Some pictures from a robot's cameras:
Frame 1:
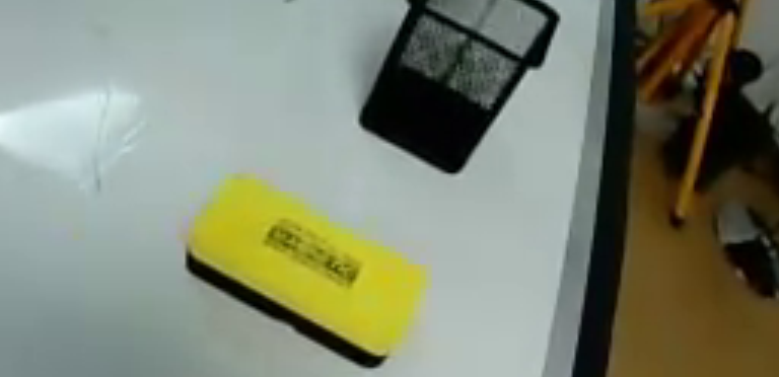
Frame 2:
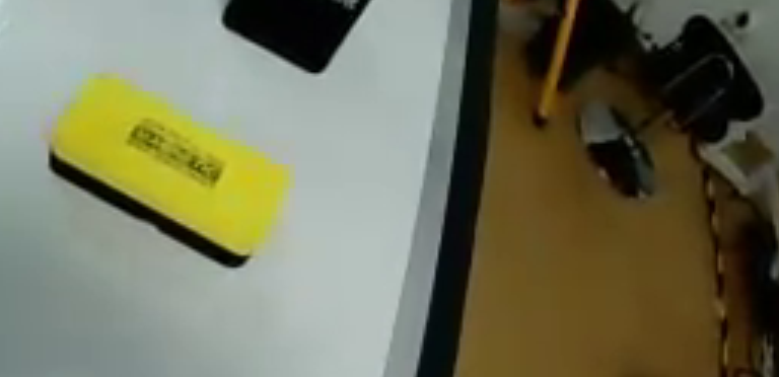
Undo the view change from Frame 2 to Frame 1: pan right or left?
right
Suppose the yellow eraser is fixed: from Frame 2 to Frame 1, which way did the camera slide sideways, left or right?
left
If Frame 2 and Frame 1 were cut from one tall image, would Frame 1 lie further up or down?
up
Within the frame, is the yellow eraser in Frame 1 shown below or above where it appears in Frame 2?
below
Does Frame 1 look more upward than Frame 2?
yes
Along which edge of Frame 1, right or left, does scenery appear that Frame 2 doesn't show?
left
